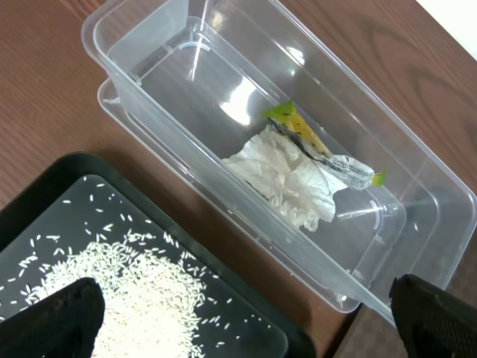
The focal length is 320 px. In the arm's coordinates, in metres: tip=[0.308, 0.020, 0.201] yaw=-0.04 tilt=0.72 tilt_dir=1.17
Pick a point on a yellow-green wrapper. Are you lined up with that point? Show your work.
Yellow-green wrapper: at (307, 134)
Where the gripper would land if lowered straight down: (174, 262)
Error right in the image ~ 0.119 m
Error up in the image ~ 0.124 m
Image right, in the arm's axes = (cos(yaw), sin(yaw)) = (cos(-0.04), sin(-0.04)) = (0.999, -0.040)
Image up, in the arm's axes = (-sin(yaw), cos(yaw)) = (0.040, 0.999)
Move = error right * image right + error up * image up = 0.119 * (0.999, -0.040) + 0.124 * (0.040, 0.999) = (0.124, 0.119) m
Goal = tip + move = (0.308, 0.020) + (0.124, 0.119) = (0.432, 0.139) m
Distance to move = sqrt(0.124**2 + 0.119**2) = 0.172 m
Lined up (within 0.02 m)? 0.172 >= 0.02, so no
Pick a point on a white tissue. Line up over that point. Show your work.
White tissue: at (287, 179)
Where the gripper would land if lowered straight down: (174, 262)
Error right in the image ~ 0.094 m
Error up in the image ~ 0.076 m
Image right, in the arm's axes = (cos(yaw), sin(yaw)) = (cos(-0.04), sin(-0.04)) = (0.999, -0.040)
Image up, in the arm's axes = (-sin(yaw), cos(yaw)) = (0.040, 0.999)
Move = error right * image right + error up * image up = 0.094 * (0.999, -0.040) + 0.076 * (0.040, 0.999) = (0.097, 0.072) m
Goal = tip + move = (0.308, 0.020) + (0.097, 0.072) = (0.405, 0.092) m
Distance to move = sqrt(0.097**2 + 0.072**2) = 0.121 m
Lined up before moving (within 0.02 m)? 0.121 >= 0.02, so no
